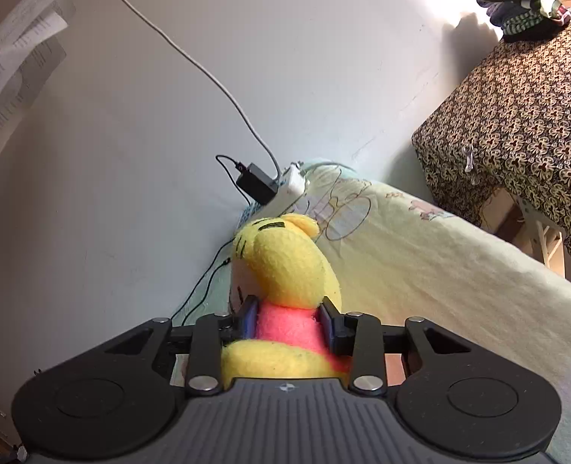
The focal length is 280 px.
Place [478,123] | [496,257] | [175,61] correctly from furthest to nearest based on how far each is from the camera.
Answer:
[175,61], [478,123], [496,257]

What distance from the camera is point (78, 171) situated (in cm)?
54.1

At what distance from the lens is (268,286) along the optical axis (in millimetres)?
114

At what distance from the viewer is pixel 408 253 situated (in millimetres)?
198

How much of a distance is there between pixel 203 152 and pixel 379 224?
463 mm

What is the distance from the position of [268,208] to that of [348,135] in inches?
11.19

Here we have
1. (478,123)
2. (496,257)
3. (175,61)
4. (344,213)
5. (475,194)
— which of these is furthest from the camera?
(475,194)

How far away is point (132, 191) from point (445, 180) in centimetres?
71.1

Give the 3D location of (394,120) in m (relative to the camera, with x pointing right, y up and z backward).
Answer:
(0.270, 0.278, -0.625)

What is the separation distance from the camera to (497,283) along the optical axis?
12.2cm

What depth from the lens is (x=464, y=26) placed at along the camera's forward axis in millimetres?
551

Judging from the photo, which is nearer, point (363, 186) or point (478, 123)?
point (363, 186)

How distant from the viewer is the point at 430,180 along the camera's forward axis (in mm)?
590

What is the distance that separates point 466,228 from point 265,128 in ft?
1.663

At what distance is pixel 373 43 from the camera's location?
0.555 meters

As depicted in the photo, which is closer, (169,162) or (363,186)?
(363,186)

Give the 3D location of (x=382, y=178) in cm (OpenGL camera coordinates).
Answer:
(24.4, 13.4, -66.7)

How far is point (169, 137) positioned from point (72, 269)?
0.461 m

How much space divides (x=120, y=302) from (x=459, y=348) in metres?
0.803

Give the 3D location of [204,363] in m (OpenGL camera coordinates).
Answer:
(-0.020, -0.033, -0.063)

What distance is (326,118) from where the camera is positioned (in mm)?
603

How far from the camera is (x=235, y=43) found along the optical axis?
0.516 meters

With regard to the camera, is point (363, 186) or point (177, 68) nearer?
point (363, 186)
